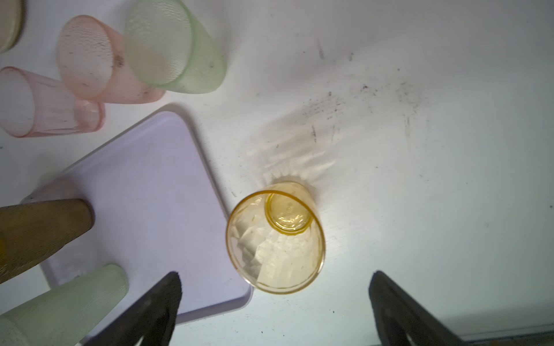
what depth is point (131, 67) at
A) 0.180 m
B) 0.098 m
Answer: A) 0.180 m
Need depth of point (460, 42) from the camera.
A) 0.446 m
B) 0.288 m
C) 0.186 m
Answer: C) 0.186 m
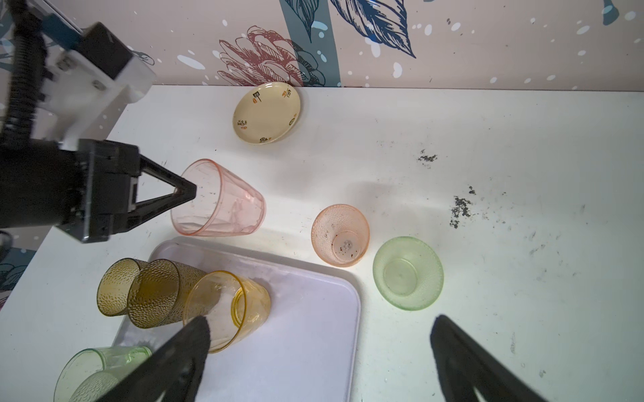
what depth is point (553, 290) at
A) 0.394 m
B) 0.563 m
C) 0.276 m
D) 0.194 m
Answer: C) 0.276 m
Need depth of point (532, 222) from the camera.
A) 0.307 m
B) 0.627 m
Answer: A) 0.307 m
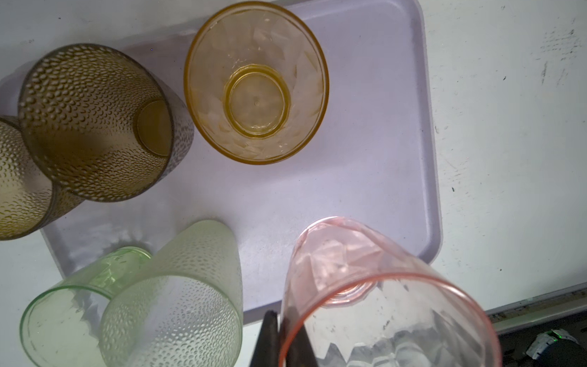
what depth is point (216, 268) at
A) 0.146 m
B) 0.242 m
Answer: A) 0.146 m
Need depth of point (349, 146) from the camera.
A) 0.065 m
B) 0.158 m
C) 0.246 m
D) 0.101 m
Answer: C) 0.246 m
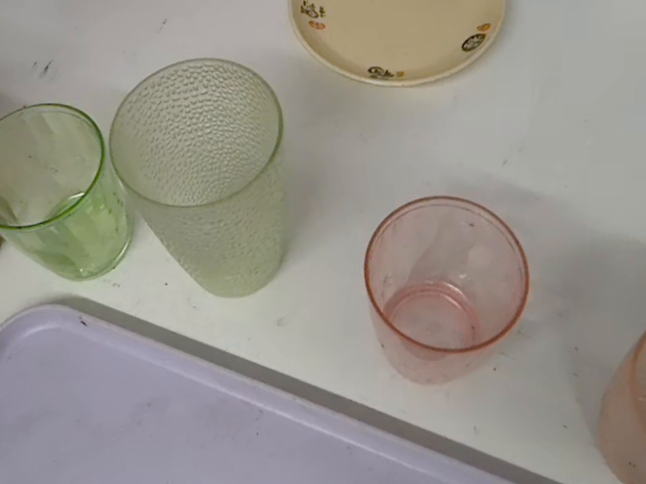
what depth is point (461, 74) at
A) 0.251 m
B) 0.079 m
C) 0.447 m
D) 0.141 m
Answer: C) 0.447 m
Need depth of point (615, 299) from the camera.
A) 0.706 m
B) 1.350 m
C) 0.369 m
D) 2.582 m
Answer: C) 0.369 m
